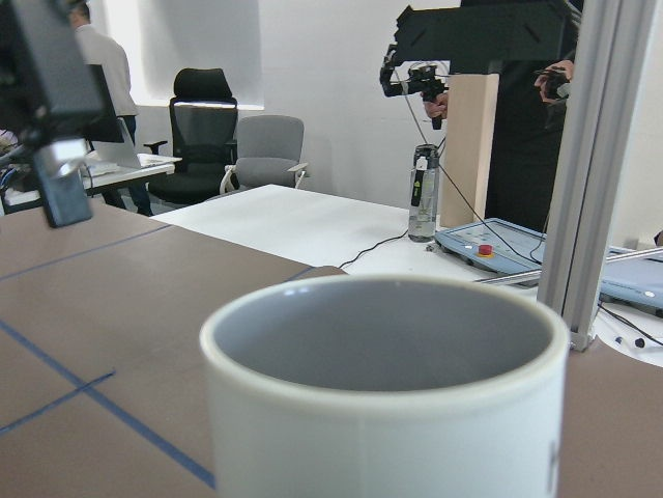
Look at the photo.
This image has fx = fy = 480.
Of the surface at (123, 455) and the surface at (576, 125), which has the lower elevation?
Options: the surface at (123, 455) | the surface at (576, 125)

the surface at (123, 455)

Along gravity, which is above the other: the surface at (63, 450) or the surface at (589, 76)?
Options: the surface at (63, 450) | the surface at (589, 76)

the surface at (589, 76)

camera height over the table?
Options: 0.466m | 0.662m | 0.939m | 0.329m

0.329m

